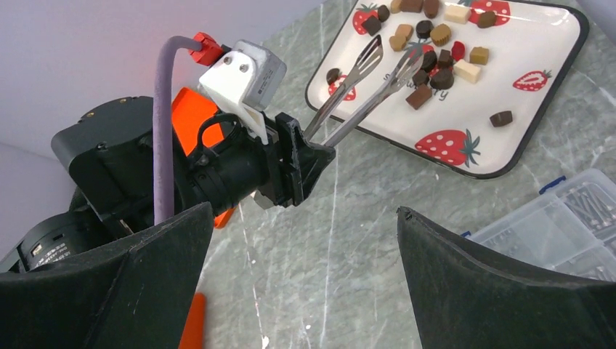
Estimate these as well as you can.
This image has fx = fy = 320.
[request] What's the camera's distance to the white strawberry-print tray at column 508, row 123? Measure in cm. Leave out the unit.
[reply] 42.2
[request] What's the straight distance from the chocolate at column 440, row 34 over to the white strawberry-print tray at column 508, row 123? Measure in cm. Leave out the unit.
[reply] 17.6
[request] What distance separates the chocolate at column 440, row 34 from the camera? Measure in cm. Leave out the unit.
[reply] 48.7
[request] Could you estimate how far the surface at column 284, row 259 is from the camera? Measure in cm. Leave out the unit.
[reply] 51.9
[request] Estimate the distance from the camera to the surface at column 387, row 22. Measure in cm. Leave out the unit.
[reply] 55.3
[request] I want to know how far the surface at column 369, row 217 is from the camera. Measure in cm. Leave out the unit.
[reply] 47.6
